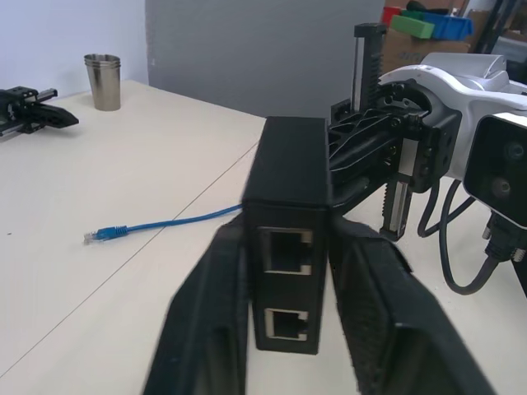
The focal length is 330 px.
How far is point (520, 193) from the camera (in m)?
0.125
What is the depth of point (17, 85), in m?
0.550
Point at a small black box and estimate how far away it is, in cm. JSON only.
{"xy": [286, 199], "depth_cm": 7.6}
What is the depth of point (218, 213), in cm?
38.8
